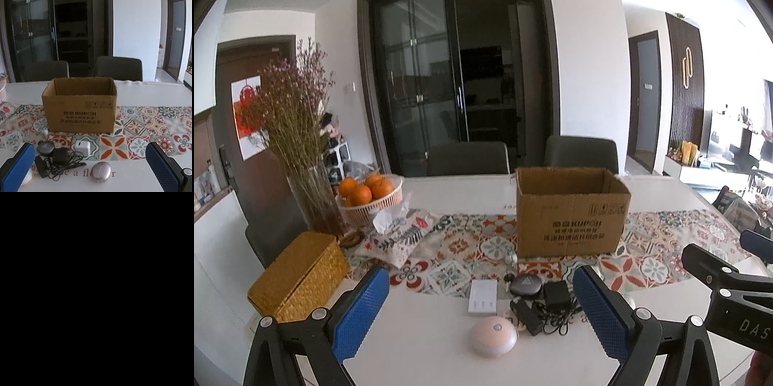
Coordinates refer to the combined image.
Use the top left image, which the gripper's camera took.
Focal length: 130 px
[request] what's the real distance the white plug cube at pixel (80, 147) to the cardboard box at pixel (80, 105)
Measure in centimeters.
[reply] That's roughly 12.3 centimeters.
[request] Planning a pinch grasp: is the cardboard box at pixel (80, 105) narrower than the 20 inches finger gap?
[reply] Yes
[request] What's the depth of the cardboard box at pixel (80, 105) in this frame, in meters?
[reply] 0.401 meters, roughly.
